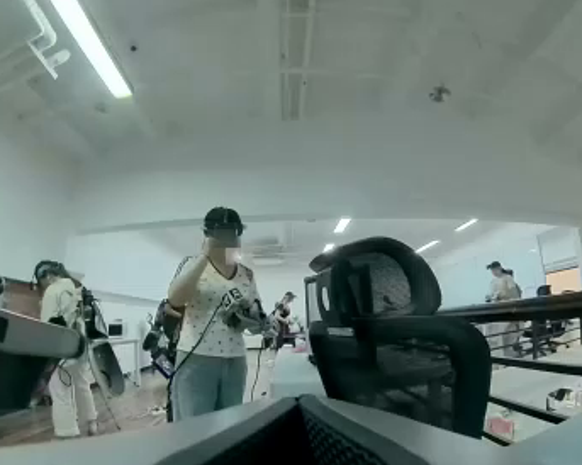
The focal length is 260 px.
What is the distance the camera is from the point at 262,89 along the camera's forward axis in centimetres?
278.4

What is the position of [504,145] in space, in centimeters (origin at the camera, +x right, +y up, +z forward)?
(324.7, 147.3, 325.3)

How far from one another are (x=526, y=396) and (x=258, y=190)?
13.152ft

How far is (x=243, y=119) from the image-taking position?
3.19 meters

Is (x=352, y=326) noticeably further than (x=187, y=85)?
No

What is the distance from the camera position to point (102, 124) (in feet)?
9.01

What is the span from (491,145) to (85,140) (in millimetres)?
5606

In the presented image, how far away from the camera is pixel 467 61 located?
240.2 cm

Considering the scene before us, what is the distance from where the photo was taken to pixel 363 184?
10.116 feet

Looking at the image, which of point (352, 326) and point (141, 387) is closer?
point (352, 326)

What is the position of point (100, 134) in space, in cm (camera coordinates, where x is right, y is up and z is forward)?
(-242.8, 133.0, 289.0)

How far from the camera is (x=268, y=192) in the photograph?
9.873 ft

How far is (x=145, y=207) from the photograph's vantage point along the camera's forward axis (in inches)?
115.06

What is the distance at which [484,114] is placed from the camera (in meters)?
3.09

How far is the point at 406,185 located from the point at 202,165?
251.8 centimetres

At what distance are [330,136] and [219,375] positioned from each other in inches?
116.83

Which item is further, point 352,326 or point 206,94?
point 206,94

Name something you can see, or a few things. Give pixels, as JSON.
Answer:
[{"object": "black mesh office chair", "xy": [404, 341]}]
